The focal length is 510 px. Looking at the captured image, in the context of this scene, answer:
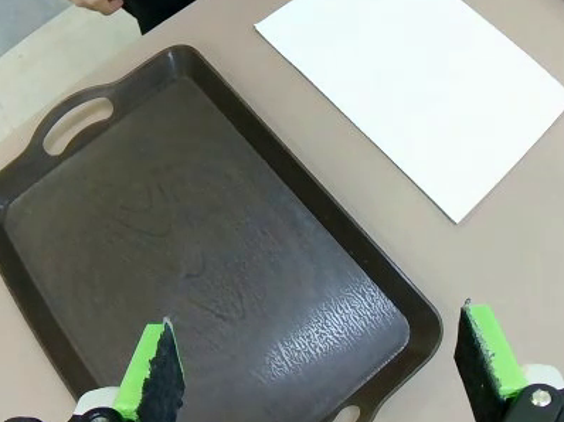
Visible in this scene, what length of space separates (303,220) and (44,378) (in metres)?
0.290

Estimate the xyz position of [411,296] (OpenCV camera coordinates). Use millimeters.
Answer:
(110, 74, 424)

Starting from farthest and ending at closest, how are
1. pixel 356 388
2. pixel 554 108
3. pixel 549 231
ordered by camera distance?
pixel 554 108 > pixel 549 231 > pixel 356 388

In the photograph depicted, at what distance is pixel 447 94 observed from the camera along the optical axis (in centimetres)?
50.2

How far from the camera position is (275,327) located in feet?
1.434

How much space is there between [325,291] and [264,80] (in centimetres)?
22.4

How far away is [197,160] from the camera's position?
0.486 meters

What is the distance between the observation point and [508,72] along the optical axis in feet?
1.668

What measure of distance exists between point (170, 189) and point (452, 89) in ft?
0.997

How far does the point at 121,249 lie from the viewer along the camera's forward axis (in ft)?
1.516

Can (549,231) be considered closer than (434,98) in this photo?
Yes

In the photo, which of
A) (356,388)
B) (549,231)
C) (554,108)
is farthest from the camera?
(554,108)

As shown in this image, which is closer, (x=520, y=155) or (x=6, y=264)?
(x=6, y=264)

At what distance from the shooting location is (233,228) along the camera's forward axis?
1.526 ft

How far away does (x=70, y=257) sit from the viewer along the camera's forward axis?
46.2cm

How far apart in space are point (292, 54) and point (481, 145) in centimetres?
21.8

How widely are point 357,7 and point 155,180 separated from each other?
293 mm

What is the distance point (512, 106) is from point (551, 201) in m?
0.110

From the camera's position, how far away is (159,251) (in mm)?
461

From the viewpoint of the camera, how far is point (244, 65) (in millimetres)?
521

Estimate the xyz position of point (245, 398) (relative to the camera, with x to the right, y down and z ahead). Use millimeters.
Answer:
(-31, 161, 419)

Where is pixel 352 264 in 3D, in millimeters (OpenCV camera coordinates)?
(62, 48, 451)

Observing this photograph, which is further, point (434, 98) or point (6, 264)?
point (434, 98)
